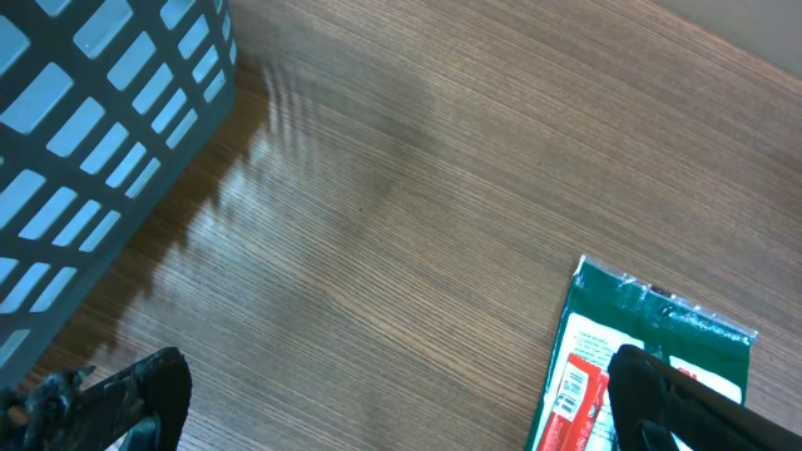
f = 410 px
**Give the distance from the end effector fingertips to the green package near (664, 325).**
280 mm.

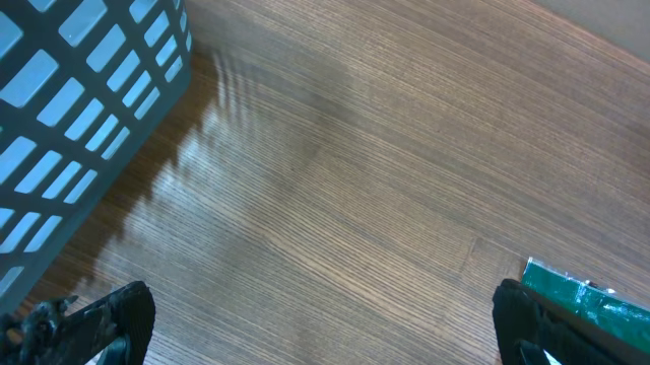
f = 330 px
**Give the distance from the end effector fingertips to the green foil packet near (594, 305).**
316 mm.

